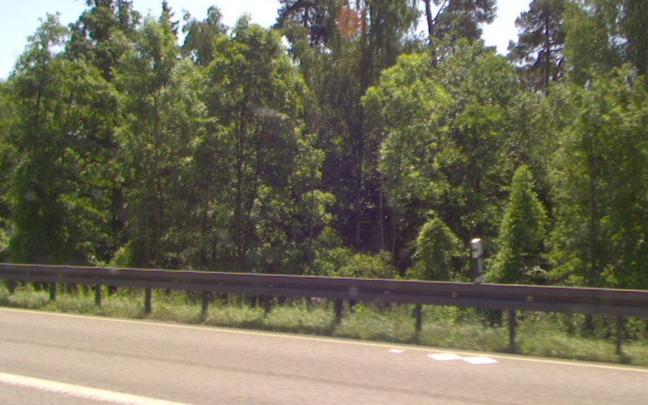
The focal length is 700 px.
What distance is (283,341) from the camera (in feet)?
30.8

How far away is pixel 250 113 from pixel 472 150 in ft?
30.4

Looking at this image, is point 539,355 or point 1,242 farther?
point 1,242

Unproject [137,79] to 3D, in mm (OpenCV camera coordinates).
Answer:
(-6662, -4223, 25292)

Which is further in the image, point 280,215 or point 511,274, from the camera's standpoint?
point 280,215

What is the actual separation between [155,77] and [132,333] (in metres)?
16.1

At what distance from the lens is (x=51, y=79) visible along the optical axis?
30.1 m

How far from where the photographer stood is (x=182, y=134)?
2829cm

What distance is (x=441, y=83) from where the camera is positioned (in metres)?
28.5

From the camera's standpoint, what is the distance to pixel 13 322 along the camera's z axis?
11.4 metres

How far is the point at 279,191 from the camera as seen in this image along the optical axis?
25111mm

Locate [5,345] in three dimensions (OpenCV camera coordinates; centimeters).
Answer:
(-412, 178, 908)

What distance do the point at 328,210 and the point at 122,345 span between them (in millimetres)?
22263

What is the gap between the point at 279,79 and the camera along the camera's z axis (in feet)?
82.2

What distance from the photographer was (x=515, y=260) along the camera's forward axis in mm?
19782

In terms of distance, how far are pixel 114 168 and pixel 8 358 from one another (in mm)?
26983

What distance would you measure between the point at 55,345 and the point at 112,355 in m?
1.29

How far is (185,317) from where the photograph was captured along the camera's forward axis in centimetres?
1194

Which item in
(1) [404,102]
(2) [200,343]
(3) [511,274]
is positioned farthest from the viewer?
(1) [404,102]

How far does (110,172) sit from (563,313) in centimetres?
2686

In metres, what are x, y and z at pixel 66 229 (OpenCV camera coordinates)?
(-11.31, 1.14, 31.04)

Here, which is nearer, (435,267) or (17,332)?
(17,332)

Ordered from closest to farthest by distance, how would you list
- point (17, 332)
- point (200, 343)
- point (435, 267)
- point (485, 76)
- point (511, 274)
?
point (200, 343), point (17, 332), point (511, 274), point (435, 267), point (485, 76)
